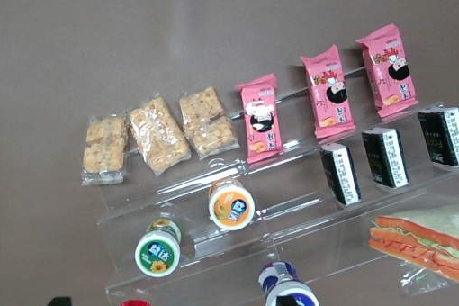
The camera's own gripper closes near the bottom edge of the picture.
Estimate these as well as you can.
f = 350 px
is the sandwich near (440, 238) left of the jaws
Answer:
No.
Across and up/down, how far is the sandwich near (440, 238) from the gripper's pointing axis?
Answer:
To line the gripper up with the sandwich near (440, 238) in its own frame, it should move 26.8 cm to the right and 3.7 cm down.
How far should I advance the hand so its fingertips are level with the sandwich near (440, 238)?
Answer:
The remaining forward travel before the fingers are even with the sandwich near (440, 238) is 21.3 cm.
